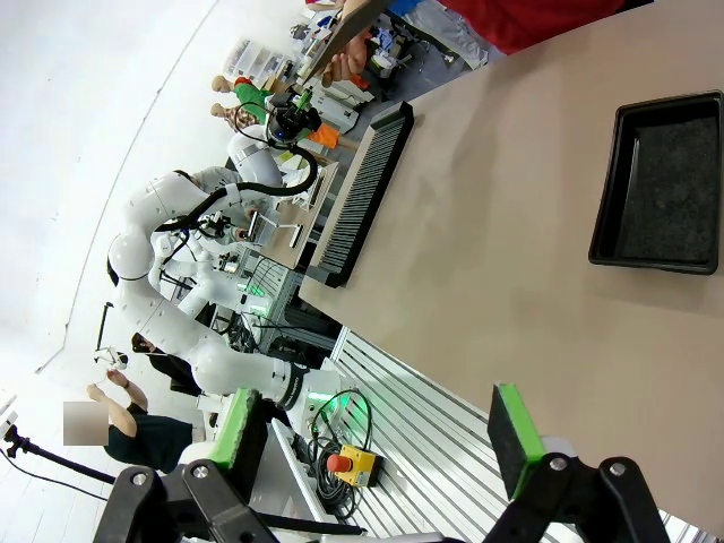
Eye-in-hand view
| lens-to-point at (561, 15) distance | 1.8 feet |
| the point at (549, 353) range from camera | 1.3 feet |
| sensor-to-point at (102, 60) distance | 12.7 feet |
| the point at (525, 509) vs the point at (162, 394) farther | the point at (162, 394) |
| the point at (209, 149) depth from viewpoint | 15.8 feet |
